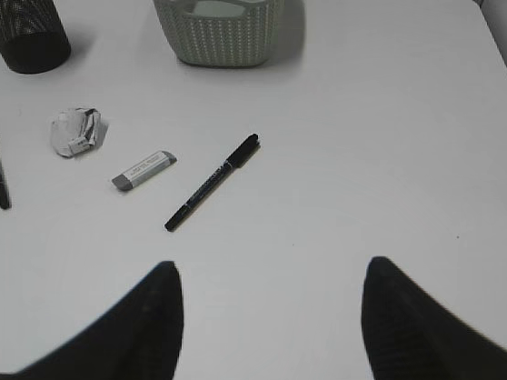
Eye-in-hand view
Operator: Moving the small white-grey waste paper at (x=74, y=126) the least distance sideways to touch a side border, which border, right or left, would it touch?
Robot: Left.
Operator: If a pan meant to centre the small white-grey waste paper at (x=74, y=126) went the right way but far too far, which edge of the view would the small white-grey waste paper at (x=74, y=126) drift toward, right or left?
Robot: Right.
